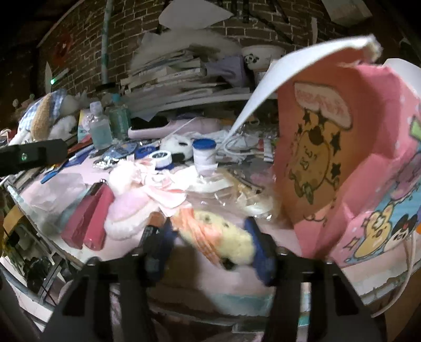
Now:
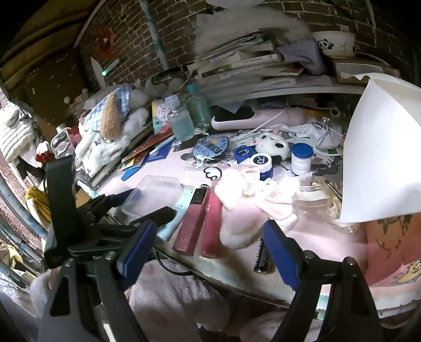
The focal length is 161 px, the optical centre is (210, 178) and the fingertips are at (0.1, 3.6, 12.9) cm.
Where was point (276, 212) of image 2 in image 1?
[166, 200]
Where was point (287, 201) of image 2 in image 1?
[179, 188]
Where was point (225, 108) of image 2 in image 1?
[143, 118]
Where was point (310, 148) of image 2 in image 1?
[213, 142]
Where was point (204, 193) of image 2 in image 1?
[100, 185]
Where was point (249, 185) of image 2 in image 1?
[138, 173]
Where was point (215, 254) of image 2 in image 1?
[97, 244]
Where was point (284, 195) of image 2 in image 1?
[177, 183]
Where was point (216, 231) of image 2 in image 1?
[102, 220]
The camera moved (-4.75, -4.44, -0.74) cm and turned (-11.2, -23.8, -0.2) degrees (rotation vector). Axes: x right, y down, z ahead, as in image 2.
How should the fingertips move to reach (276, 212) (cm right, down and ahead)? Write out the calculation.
In image 1: (166, 200)
Lens distortion: small
Corrected for the turn = (166, 200) rotated by (11.2, 23.8, 0.2) degrees = (234, 168)
Parallax in y = 168 − 212 = -44 px
Pixels from centre = 168 − 178 = -10 px
Depth = (focal length × move down − pixels from centre × move ahead) / parallax = (161 × (-4.44) − (-10) × (-0.74)) / (-44) = (-714.84 − 7.4) / (-44) = -722.24 / (-44) = 16.4 cm
Right of the camera ≈ 7.3 cm
Down from the camera ≈ 3.8 cm
Offset = (right, down, depth) − fingertips = (7.3, 3.8, 16.4) − (0.1, 3.6, 12.9) = (7.2, 0.2, 3.5) cm
Between the fingers? no
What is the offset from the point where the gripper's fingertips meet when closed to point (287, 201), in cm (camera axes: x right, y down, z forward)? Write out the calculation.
In image 1: (179, 188)
Lens distortion: small
Corrected for the turn = (179, 188) rotated by (11.2, 23.8, 0.2) degrees = (247, 156)
Parallax in y = 156 − 201 = -45 px
Pixels from centre = 156 − 178 = -22 px
Depth = (focal length × move down − pixels from centre × move ahead) / parallax = (161 × (-4.44) − (-22) × (-0.74)) / (-45) = (-714.84 − 16.28) / (-45) = -731.12 / (-45) = 16.2 cm
Right of the camera ≈ 8.5 cm
Down from the camera ≈ 2.6 cm
Offset = (right, down, depth) − fingertips = (8.5, 2.6, 16.2) − (0.1, 3.6, 12.9) = (8.4, -1.0, 3.3) cm
Between the fingers? no
